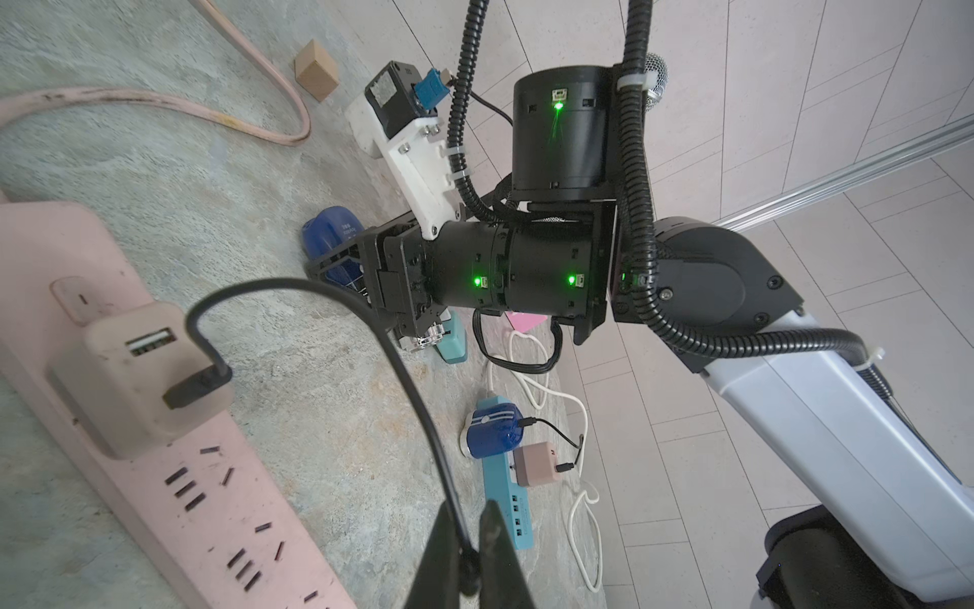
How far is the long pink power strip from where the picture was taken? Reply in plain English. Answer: Looks like 151 mm.
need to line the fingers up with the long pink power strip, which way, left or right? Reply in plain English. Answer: Left, judging by the image.
